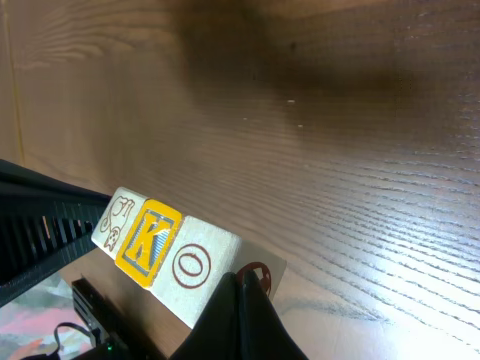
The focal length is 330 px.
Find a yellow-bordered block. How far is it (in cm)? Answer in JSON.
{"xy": [155, 228], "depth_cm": 13.1}
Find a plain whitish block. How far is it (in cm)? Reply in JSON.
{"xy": [121, 210], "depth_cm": 15.1}
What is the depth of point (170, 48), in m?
0.313
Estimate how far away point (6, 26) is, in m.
0.790
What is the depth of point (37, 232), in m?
0.154
